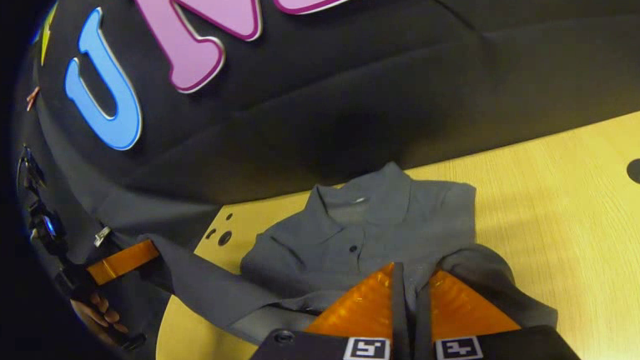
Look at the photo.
1. Which is farther out, the spot at pixel x=592, y=150 or the wood-grain tabletop at pixel x=618, y=245?
The spot at pixel x=592, y=150.
2. Is the spot at pixel x=478, y=299 or is the spot at pixel x=309, y=283 the farther one from the camera?
The spot at pixel x=309, y=283.
3. How far back from the lens is the spot at pixel x=452, y=147?
36.5 cm.
4. The spot at pixel x=425, y=89 is how far from the camera?
27.3 cm.
5. Is it the spot at pixel x=472, y=7 or the spot at pixel x=264, y=138 that's closer to the camera?
The spot at pixel x=472, y=7.
